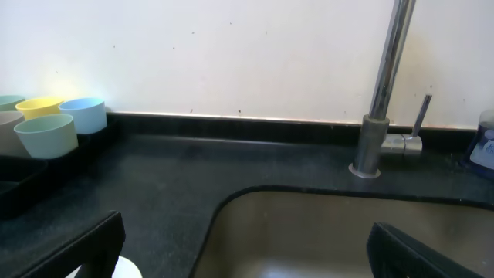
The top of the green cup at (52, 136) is 0.085 metres above the counter.
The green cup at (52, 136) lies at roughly 0.377 metres from the camera.
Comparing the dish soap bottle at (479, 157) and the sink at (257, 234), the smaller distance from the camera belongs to the sink.
